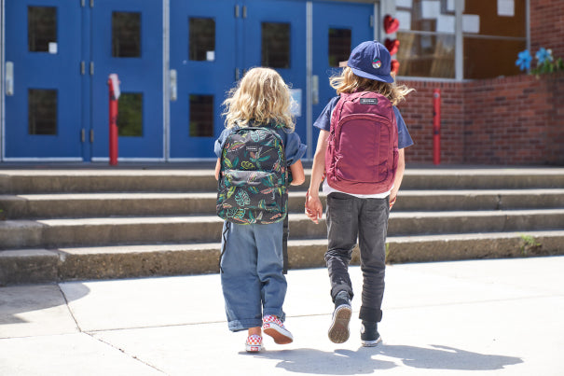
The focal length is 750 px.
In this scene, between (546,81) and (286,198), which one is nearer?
(286,198)

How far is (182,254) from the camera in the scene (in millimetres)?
5879

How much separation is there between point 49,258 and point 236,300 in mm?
2270

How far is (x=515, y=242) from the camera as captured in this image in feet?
22.8

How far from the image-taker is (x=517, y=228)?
7.41m

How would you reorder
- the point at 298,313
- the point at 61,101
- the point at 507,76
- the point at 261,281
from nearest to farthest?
the point at 261,281 → the point at 298,313 → the point at 61,101 → the point at 507,76

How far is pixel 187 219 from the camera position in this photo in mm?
6438

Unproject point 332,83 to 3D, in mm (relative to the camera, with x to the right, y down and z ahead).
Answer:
(276, -572, 4105)

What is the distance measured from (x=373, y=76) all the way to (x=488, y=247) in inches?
140

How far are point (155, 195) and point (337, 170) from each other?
3355mm

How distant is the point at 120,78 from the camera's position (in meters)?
10.1

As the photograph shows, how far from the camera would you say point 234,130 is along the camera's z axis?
12.3ft

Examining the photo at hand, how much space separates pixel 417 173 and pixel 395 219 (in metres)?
1.26

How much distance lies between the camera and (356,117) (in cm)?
371

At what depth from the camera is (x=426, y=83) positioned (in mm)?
11945

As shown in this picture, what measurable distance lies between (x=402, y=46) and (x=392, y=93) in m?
8.07

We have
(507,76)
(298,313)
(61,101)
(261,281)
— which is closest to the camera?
(261,281)

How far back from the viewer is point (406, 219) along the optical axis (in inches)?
275

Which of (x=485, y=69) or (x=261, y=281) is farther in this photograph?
(x=485, y=69)

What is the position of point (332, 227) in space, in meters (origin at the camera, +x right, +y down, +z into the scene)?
(0.26, 0.20, 3.87)

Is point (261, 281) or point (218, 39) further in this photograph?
point (218, 39)

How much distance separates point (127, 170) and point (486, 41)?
738 centimetres

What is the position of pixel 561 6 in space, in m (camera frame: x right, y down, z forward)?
(4.44, -2.87, 11.91)
